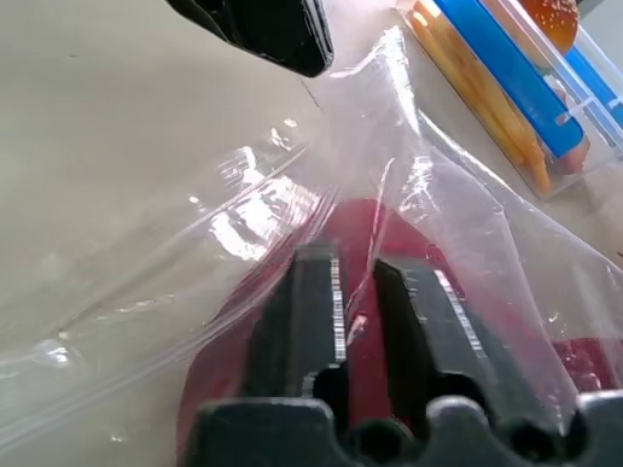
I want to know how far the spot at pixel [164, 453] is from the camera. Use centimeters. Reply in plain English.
The range from the camera to the spot at pixel [164, 453] is 11cm.

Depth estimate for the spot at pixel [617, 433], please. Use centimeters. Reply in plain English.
Relative to the camera, the spot at pixel [617, 433] sits at a depth of 5cm.

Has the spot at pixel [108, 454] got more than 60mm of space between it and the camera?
yes

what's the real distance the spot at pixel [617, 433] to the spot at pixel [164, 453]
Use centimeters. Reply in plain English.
The distance of the spot at pixel [617, 433] from the spot at pixel [164, 453] is about 9cm.

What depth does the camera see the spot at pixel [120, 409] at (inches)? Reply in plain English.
The camera sees the spot at pixel [120, 409] at a depth of 4in.

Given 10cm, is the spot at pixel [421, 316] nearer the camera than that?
yes

